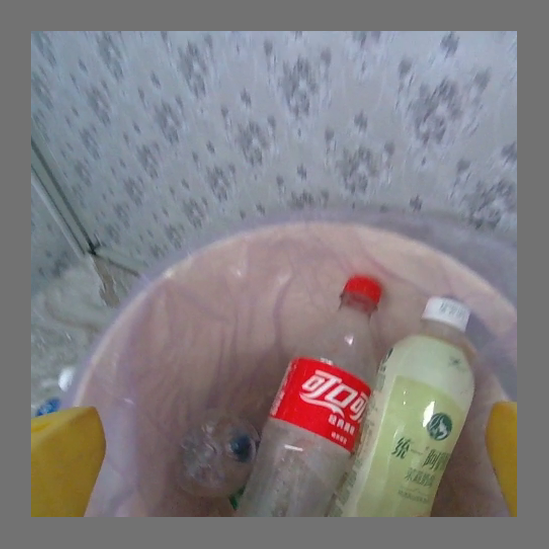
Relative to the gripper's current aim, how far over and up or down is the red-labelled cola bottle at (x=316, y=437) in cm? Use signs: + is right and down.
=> (1.4, 12.2)
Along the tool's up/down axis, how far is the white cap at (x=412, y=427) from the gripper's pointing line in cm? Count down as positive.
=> 11.0
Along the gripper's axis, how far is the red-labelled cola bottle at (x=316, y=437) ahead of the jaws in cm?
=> 10.7
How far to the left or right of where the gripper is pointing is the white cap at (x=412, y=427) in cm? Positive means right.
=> 7.1
